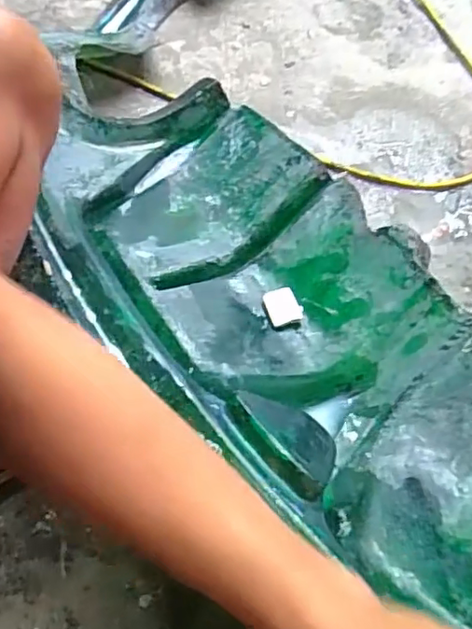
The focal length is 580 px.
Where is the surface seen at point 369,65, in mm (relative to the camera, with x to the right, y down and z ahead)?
(239, -442, 1048)

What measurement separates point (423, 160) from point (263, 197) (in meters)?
0.410

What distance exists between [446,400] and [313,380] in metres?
0.122

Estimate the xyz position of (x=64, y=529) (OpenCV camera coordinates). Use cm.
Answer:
(-20.2, 25.4, 67.9)

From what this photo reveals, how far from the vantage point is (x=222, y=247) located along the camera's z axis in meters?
0.649

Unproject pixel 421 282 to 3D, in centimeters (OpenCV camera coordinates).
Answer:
(18.0, -3.1, 56.2)

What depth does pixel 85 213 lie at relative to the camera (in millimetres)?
635

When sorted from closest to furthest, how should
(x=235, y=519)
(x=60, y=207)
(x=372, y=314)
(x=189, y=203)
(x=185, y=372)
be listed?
1. (x=235, y=519)
2. (x=185, y=372)
3. (x=372, y=314)
4. (x=60, y=207)
5. (x=189, y=203)

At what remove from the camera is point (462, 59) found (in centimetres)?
106.4

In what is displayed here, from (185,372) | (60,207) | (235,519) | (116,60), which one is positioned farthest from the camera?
(116,60)

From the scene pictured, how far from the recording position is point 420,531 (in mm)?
434

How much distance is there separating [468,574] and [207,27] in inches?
38.82

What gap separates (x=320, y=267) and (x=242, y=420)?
0.217 metres

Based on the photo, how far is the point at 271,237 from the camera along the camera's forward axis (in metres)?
0.647

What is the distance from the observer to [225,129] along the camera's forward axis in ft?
2.420

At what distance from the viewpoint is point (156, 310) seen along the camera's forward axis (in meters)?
0.558

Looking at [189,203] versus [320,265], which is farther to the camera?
[189,203]

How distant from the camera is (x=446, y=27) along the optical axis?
110.5cm

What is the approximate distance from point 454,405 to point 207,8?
2.944 feet

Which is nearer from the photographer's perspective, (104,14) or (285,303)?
(285,303)

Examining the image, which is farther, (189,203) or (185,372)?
(189,203)

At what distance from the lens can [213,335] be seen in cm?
55.2

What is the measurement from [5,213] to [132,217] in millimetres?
180
